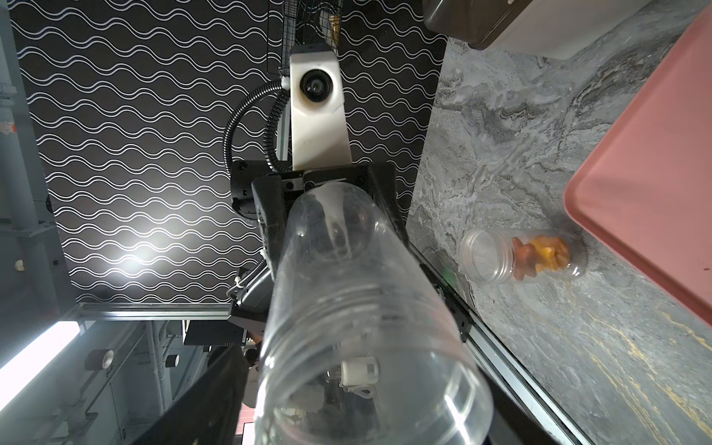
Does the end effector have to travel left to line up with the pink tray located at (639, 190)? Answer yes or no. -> No.
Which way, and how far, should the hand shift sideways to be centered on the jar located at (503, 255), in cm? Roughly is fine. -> 17 centimetres right to line up with the jar located at (503, 255).
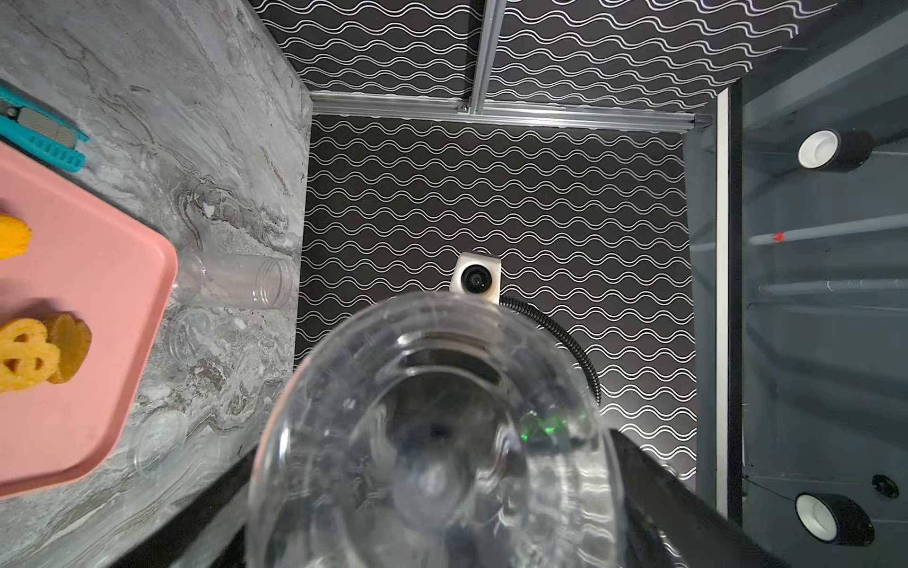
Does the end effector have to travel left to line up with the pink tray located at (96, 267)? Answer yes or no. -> Yes.
